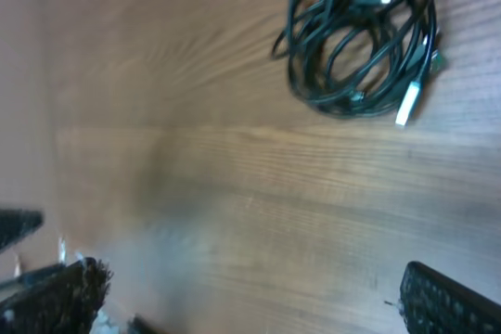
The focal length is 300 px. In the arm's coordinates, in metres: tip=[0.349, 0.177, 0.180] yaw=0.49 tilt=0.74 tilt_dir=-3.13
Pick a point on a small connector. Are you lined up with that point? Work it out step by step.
Small connector: at (413, 92)
Spot straight below the gripper: (407, 188)
Offset right in the image ≈ 0.005 m
Offset up in the image ≈ 0.075 m
Image right, in the arm's axes = (cos(yaw), sin(yaw)) = (cos(0.49), sin(0.49)) = (0.882, 0.471)
Image up, in the arm's axes = (-sin(yaw), cos(yaw)) = (-0.471, 0.882)
Move = offset right × image right + offset up × image up = 0.005 × (0.882, 0.471) + 0.075 × (-0.471, 0.882) = (-0.031, 0.069) m
New position = tip + move = (0.349, 0.177) + (-0.031, 0.069) = (0.318, 0.246) m
Distance to move = √((-0.031)² + 0.069²) = 0.076 m
Lined up (within 0.02 m)? 0.076 ≥ 0.02, so no
